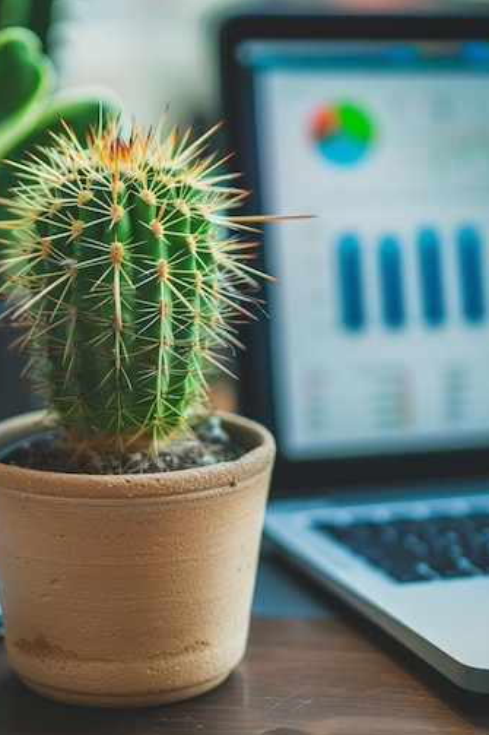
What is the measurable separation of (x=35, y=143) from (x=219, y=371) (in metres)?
0.16

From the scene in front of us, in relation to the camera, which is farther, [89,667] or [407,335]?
[407,335]

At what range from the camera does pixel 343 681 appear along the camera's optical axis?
423 millimetres

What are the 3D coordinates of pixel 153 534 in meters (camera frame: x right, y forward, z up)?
(-0.03, 0.38, -0.06)

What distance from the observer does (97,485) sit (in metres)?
0.37

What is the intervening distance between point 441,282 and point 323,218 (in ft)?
0.31

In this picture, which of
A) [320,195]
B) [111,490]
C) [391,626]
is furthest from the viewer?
[320,195]

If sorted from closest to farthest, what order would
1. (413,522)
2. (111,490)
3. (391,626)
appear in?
(111,490) → (391,626) → (413,522)

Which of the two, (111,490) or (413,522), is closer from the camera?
(111,490)

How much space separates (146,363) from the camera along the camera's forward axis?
1.27 feet

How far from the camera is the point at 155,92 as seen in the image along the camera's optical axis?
2.13 m

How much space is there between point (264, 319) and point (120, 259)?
288 mm

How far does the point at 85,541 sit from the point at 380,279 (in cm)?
36

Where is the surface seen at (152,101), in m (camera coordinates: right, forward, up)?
(-0.20, 2.12, 0.57)

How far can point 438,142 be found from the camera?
69cm

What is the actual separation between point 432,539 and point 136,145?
0.27 metres

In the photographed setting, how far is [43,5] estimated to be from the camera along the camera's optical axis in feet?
1.94

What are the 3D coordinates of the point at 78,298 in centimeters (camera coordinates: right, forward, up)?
(-6, 38, 3)

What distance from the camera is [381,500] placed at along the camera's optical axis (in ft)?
2.13

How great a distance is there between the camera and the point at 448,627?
42 centimetres

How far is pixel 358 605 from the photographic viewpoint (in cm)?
47

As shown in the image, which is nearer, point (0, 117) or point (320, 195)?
point (0, 117)

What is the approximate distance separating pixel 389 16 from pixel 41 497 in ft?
1.48
